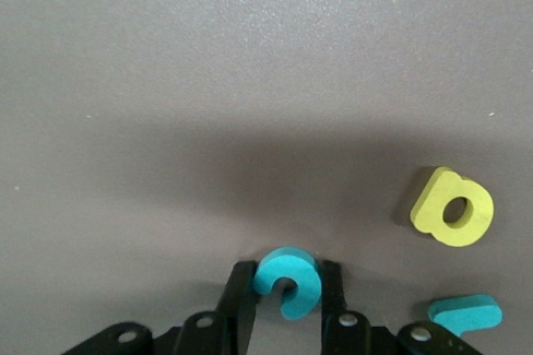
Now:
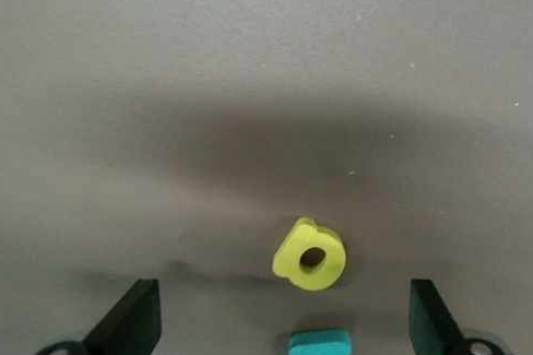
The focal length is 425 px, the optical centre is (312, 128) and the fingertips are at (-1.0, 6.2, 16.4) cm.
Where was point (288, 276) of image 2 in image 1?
[431, 232]
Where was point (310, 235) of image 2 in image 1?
[454, 183]
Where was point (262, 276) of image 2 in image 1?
[398, 237]
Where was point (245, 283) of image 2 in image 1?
[377, 247]
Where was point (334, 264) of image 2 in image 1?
[482, 215]
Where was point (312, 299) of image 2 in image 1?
[454, 260]
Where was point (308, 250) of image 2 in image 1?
[452, 201]
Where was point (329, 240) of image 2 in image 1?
[475, 188]
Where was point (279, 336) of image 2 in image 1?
[416, 305]
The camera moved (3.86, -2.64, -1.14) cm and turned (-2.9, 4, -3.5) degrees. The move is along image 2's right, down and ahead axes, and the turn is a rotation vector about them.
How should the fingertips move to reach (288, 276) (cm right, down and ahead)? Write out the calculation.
In image 1: (431, 232)
Lens distortion: small
Corrected for the turn = (431, 232) rotated by (2.9, -4, 3.5) degrees = (393, 214)
Shift in x = 393 - 288 = 105 px
Pixels from centre = 393 - 312 = 81 px
Depth = (focal length · move right - pixels from centre · move ahead) / shift = (425 · 3.86 - 81 · (-1.14)) / 105 = (1640.5 - (-92.34)) / 105 = 1732.84 / 105 = 16.5 cm
Right of the camera = (x - centre x) · depth / focal length = (288 - 312) · 16.5 / 425 = -0.9 cm
Down from the camera = (y - centre y) · depth / focal length = (276 - 128) · 16.5 / 425 = 5.7 cm
Offset = (right, down, depth) - fingertips = (-0.9, 5.7, 16.5) - (-1.0, 6.2, 16.4) = (0.1, -0.5, 0.1) cm
Would the fingertips close on that exact spot? yes
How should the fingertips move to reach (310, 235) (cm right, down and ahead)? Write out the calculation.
In image 1: (454, 183)
Lens distortion: small
Corrected for the turn = (454, 183) rotated by (2.9, -4, 3.5) degrees = (418, 168)
Shift in x = 418 - 310 = 108 px
Pixels from centre = 418 - 312 = 106 px
Depth = (focal length · move right - pixels from centre · move ahead) / shift = (425 · 3.86 - 106 · (-1.14)) / 108 = (1640.5 - (-120.84)) / 108 = 1761.34 / 108 = 16.3 cm
Right of the camera = (x - centre x) · depth / focal length = (310 - 312) · 16.3 / 425 = -0.1 cm
Down from the camera = (y - centre y) · depth / focal length = (235 - 128) · 16.3 / 425 = 4.1 cm
Offset = (right, down, depth) - fingertips = (-0.1, 4.1, 16.3) - (-1.0, 6.2, 16.4) = (0.9, -2.1, -0.1) cm
Would the fingertips close on that exact spot? no
